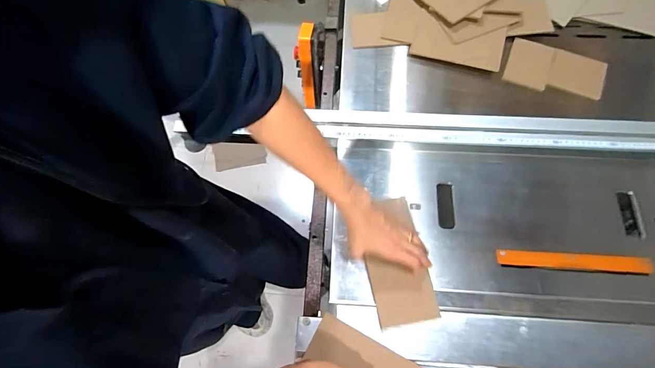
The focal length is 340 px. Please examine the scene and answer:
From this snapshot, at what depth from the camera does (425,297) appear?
21.78 inches

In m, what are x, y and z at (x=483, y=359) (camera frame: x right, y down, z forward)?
(0.249, 0.280, 0.544)

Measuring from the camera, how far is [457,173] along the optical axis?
65.6 cm

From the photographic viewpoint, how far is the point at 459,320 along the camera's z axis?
567 mm

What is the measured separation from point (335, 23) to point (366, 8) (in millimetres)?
89

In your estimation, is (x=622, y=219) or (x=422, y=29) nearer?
(x=622, y=219)

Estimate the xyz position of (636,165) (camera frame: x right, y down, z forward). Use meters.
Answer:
(0.589, -0.035, 0.653)

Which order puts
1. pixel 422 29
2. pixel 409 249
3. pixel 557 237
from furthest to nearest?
pixel 422 29, pixel 557 237, pixel 409 249

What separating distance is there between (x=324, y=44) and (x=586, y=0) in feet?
2.001

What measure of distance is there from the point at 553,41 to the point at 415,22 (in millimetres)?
319

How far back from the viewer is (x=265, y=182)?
1449 mm

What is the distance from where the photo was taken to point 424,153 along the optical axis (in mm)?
670

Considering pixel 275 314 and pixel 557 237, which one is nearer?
pixel 557 237

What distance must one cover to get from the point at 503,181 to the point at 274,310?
92.9 centimetres

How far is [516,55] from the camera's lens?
2.451 feet

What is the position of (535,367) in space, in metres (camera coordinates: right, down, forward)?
(0.325, 0.287, 0.536)

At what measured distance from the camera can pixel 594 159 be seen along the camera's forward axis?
25.87 inches

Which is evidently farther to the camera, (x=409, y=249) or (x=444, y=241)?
(x=444, y=241)

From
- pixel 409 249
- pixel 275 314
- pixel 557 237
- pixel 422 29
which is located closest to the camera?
pixel 409 249

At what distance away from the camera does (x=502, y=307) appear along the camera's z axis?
1.878ft

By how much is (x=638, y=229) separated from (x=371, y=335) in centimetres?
51.1

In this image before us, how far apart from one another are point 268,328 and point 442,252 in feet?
2.746

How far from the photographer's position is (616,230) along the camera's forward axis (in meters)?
0.611
